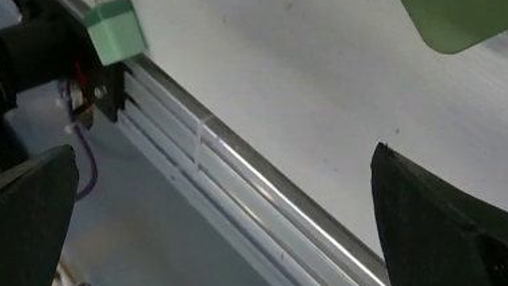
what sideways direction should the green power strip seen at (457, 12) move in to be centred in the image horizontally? Left
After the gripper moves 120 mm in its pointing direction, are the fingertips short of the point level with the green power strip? No
